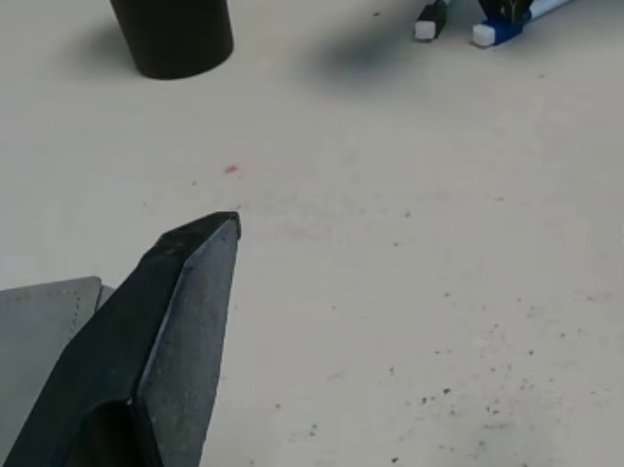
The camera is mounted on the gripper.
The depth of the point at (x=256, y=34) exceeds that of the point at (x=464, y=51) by 2 inches.
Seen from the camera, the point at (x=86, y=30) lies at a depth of 18 inches.
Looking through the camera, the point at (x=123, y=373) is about 3 inches away.
